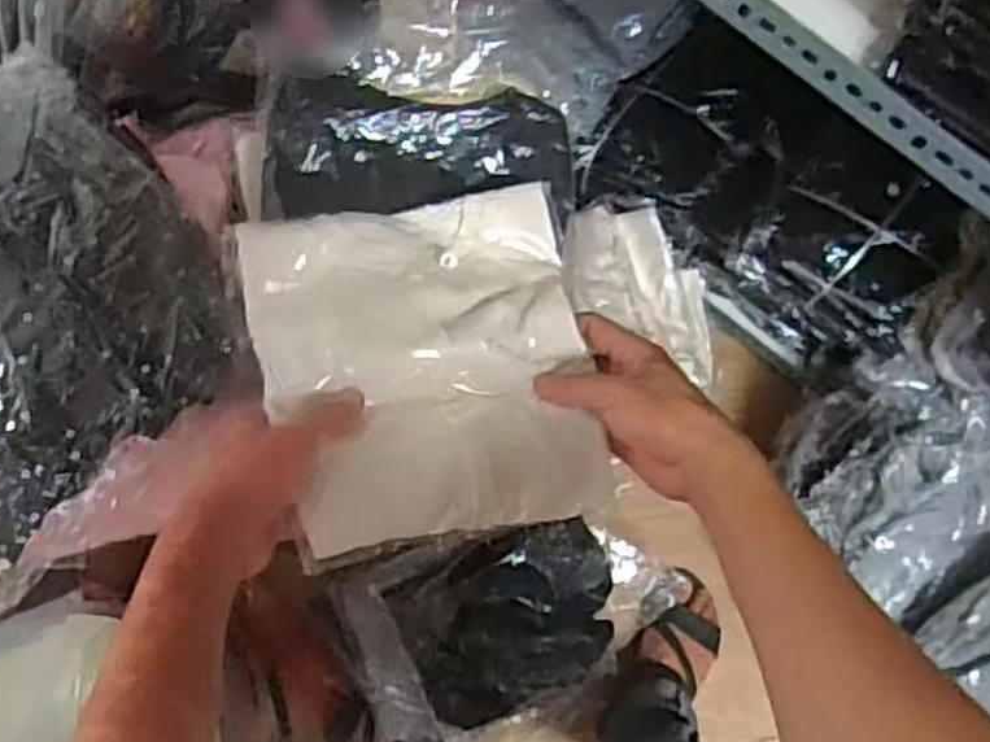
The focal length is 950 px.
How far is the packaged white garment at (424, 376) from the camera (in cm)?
60.7
